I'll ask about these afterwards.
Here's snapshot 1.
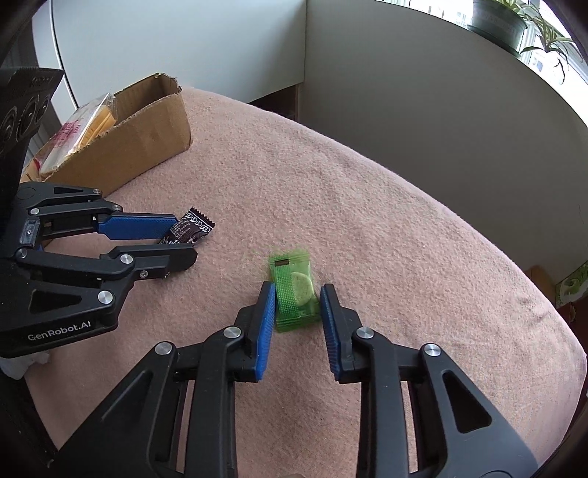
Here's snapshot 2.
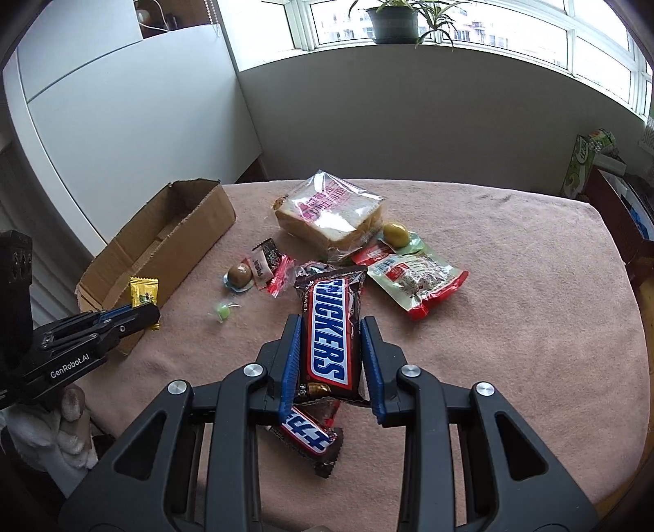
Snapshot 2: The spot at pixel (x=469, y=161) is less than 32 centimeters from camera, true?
no

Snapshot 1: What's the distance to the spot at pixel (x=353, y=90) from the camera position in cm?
It's roughly 54 centimeters from the lens.

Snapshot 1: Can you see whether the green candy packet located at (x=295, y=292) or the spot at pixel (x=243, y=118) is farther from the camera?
Farther: the spot at pixel (x=243, y=118)

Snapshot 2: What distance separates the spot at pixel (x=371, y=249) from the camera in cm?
It's about 26 centimeters away.

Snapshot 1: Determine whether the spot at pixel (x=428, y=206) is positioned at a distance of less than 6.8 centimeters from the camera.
no

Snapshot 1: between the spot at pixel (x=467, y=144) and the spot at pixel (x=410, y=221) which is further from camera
My answer is the spot at pixel (x=467, y=144).

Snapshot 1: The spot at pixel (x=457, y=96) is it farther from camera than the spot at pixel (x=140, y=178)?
yes

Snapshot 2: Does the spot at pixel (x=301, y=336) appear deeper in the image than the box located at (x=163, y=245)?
no

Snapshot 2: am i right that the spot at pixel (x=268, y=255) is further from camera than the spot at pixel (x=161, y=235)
no

